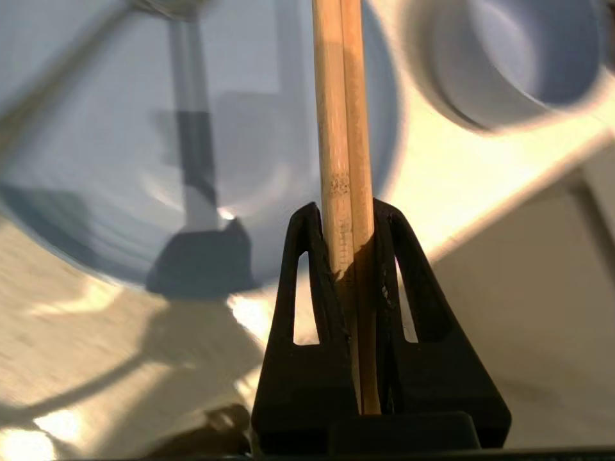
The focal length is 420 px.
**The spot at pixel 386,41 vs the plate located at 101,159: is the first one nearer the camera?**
No.

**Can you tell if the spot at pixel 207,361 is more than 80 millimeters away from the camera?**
Yes.

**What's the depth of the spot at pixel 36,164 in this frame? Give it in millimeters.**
Roughly 183 millimeters from the viewpoint.

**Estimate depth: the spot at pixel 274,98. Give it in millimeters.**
Maybe 233 millimeters.

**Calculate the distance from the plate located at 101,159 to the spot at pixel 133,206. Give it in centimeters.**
That's roughly 2.6 centimeters.

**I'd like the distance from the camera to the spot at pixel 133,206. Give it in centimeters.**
It's 19.8 centimeters away.

